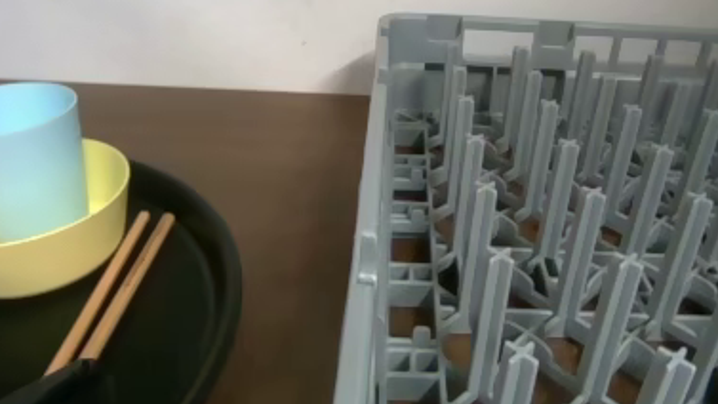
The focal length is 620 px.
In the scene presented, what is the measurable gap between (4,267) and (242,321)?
0.129 m

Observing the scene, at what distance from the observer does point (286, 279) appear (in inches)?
15.27

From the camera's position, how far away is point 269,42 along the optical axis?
61.0 centimetres

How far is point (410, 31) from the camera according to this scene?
1.677ft

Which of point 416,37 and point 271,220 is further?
point 416,37

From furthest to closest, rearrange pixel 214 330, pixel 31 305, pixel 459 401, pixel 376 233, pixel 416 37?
pixel 416 37 → pixel 31 305 → pixel 214 330 → pixel 459 401 → pixel 376 233

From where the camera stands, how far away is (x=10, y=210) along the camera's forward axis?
0.370 m

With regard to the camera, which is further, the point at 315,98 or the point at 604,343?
the point at 315,98

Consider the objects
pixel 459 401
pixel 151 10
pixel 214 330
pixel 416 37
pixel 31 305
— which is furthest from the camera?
pixel 151 10

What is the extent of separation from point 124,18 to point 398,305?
0.429 meters

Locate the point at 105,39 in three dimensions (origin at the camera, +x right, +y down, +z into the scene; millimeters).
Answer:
(-248, -161, 618)

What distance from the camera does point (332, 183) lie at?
48.5 centimetres

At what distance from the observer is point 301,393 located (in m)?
0.313

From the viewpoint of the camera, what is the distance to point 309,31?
0.601 metres

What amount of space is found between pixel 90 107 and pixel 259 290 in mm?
323

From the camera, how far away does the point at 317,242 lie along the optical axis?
1.374 ft

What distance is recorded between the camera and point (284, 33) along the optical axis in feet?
1.979

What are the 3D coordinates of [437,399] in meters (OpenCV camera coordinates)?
(0.036, 0.088, 0.281)

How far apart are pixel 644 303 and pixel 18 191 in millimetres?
361

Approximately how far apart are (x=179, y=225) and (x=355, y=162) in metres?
0.157

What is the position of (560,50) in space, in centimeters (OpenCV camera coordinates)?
(17.4, -13.0, 51.4)

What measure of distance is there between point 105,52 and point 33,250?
340 mm

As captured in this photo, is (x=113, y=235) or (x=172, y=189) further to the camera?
(x=172, y=189)
